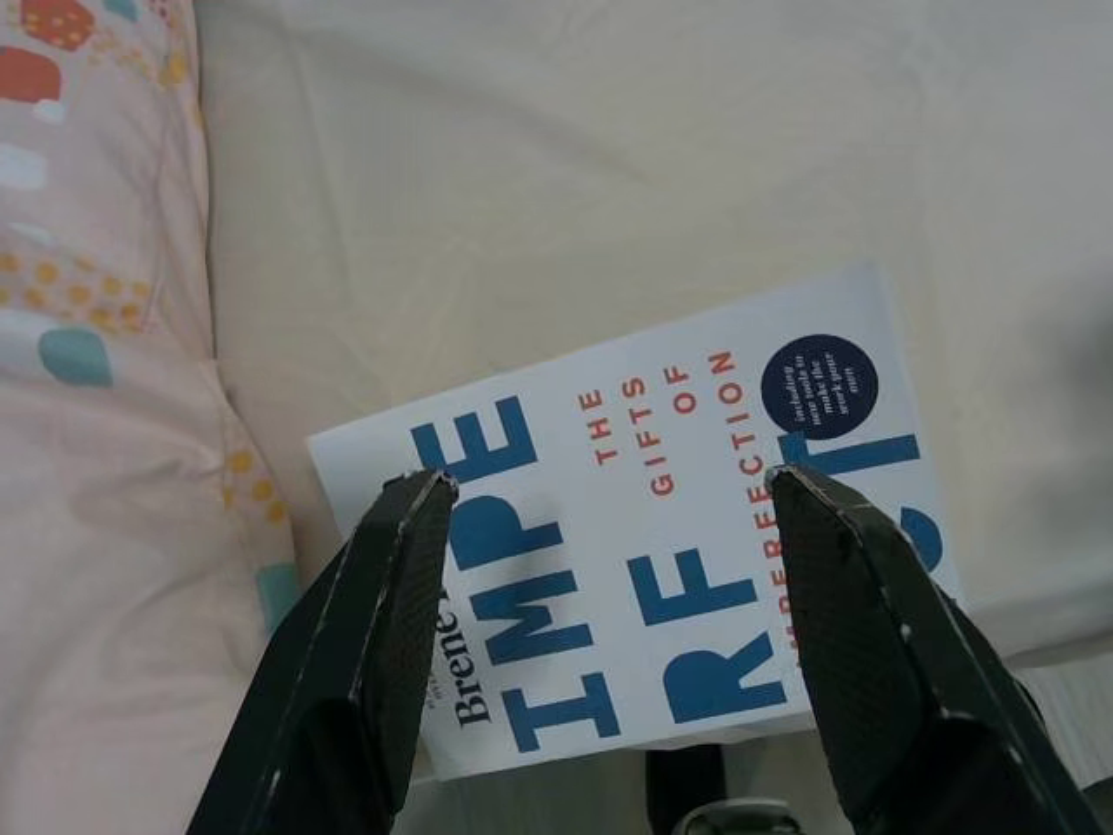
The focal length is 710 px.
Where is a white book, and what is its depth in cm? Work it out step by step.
Pixel: (661, 522)
Edges: (590, 348), (709, 739)
Apparent size = √((709 − 590)² + (739 − 348)²) = 409 px
Real size ≈ 14.7 cm
Depth = focal length × real size / apparent size = 710 × 14.7 / 409 = 25.5 cm
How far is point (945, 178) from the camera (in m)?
0.291
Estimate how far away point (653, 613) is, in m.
0.252
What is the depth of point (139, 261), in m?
0.292
